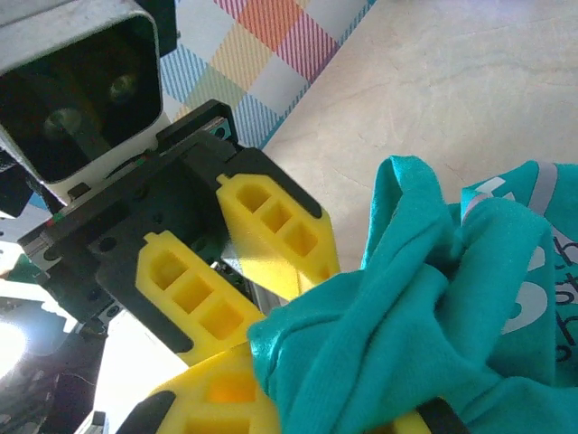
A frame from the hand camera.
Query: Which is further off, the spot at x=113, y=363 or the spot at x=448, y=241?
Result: spot at x=113, y=363
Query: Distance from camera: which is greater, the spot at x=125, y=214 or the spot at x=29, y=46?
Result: spot at x=125, y=214
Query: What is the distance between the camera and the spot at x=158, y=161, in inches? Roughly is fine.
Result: 5
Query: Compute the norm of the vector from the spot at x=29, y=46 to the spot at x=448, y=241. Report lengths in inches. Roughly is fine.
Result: 4
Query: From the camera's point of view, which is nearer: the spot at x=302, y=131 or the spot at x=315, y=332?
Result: spot at x=315, y=332
